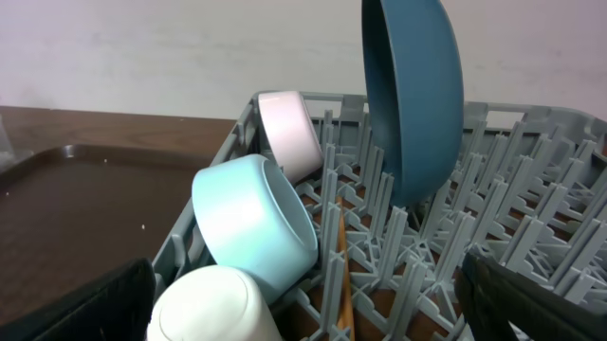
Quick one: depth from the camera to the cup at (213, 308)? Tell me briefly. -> Estimated at 151 mm.
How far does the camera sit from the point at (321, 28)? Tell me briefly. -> That's 530 mm.
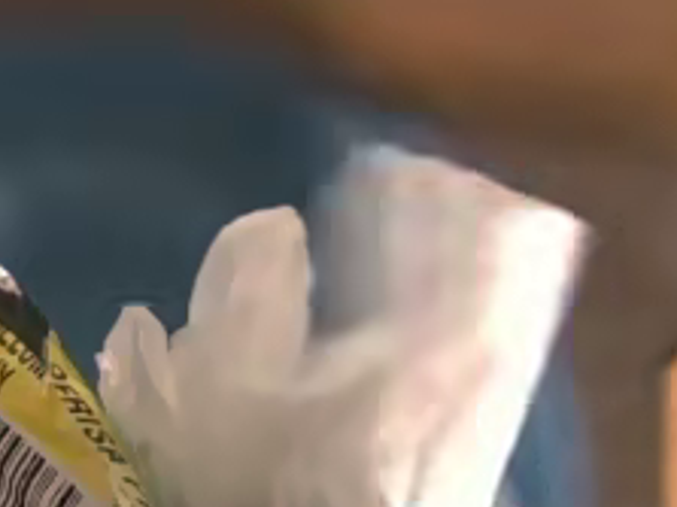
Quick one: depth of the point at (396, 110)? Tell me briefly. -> Estimated at 288 mm.
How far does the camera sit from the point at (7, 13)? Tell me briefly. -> That's 248 mm.
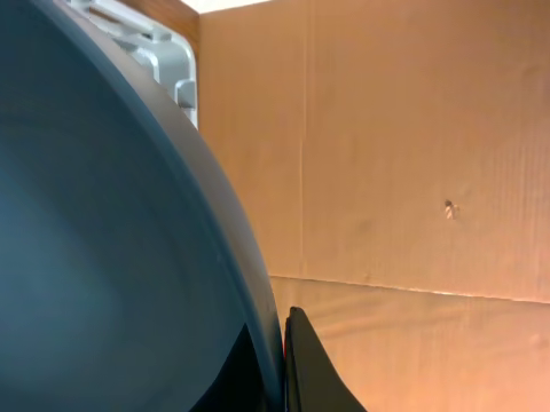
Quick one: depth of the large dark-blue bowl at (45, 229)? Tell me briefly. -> Estimated at 120 mm.
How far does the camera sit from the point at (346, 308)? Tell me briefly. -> That's 538 mm.
